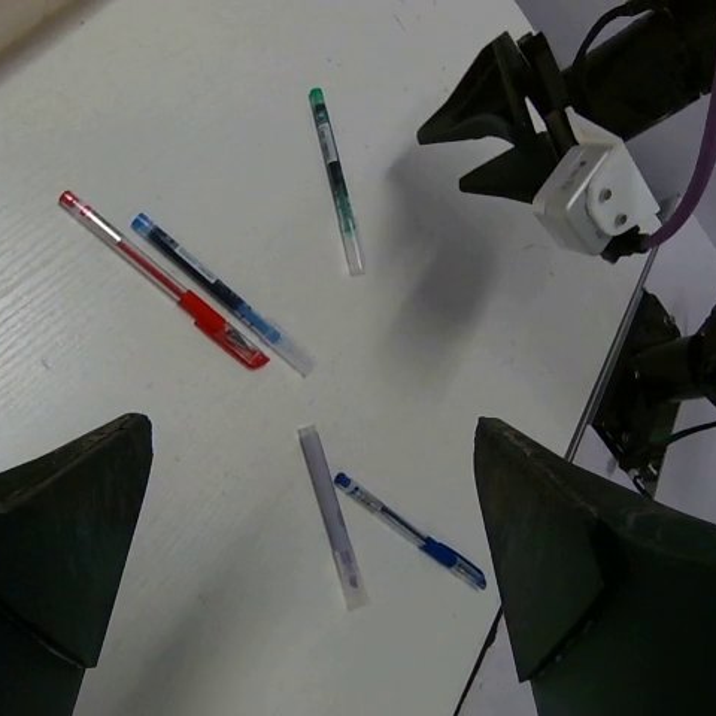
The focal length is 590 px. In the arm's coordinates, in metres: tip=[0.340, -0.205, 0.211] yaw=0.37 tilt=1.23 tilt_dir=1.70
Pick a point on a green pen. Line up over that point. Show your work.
Green pen: at (322, 126)
Where the gripper would land: (116, 480)
Offset right in the picture ≈ 0.118 m
Offset up in the picture ≈ 0.260 m
Picture right, in the arm's axes = (cos(yaw), sin(yaw)) = (cos(0.37), sin(0.37)) = (0.932, 0.362)
Picture up, in the arm's axes = (-sin(yaw), cos(yaw)) = (-0.362, 0.932)
Move = offset right · picture right + offset up · picture up = 0.118 · (0.932, 0.362) + 0.260 · (-0.362, 0.932) = (0.016, 0.285) m
Target = tip + move = (0.340, -0.205) + (0.016, 0.285) = (0.356, 0.080) m
Length of the move = √(0.016² + 0.285²) = 0.285 m
Lined up before the move (within 0.02 m)? 0.285 ≥ 0.02, so no
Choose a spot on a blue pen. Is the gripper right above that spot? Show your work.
Blue pen: at (428, 545)
Where the gripper would land: (116, 480)
Offset right in the picture ≈ 0.216 m
Offset up in the picture ≈ -0.035 m
Picture right, in the arm's axes = (cos(yaw), sin(yaw)) = (cos(0.37), sin(0.37)) = (0.932, 0.362)
Picture up, in the arm's axes = (-sin(yaw), cos(yaw)) = (-0.362, 0.932)
Move = offset right · picture right + offset up · picture up = 0.216 · (0.932, 0.362) + (-0.035) · (-0.362, 0.932) = (0.214, 0.046) m
Target = tip + move = (0.340, -0.205) + (0.214, 0.046) = (0.554, -0.159) m
Length of the move = √(0.214² + 0.046²) = 0.219 m
Lined up (within 0.02 m)? 0.219 ≥ 0.02, so no
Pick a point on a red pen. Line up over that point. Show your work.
Red pen: at (208, 316)
Where the gripper would land: (116, 480)
Offset right in the picture ≈ 0.041 m
Offset up in the picture ≈ 0.097 m
Picture right, in the arm's axes = (cos(yaw), sin(yaw)) = (cos(0.37), sin(0.37)) = (0.932, 0.362)
Picture up, in the arm's axes = (-sin(yaw), cos(yaw)) = (-0.362, 0.932)
Move = offset right · picture right + offset up · picture up = 0.041 · (0.932, 0.362) + 0.097 · (-0.362, 0.932) = (0.003, 0.105) m
Target = tip + move = (0.340, -0.205) + (0.003, 0.105) = (0.343, -0.100) m
Length of the move = √(0.003² + 0.105²) = 0.105 m
Lined up before the move (within 0.02 m)? 0.105 ≥ 0.02, so no
